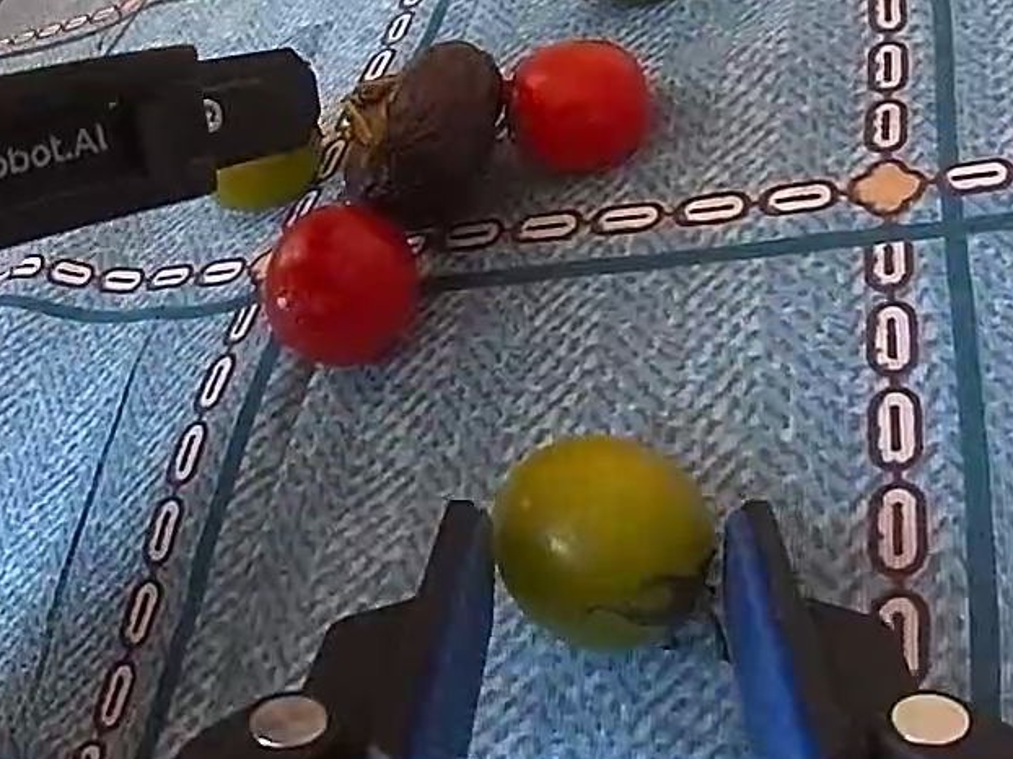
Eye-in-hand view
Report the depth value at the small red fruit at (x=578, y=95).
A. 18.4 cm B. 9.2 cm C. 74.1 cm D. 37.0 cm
A. 18.4 cm

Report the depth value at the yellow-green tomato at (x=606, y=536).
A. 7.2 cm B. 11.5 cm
B. 11.5 cm

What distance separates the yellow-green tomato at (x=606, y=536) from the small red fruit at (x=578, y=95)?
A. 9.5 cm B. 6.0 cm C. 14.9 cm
A. 9.5 cm

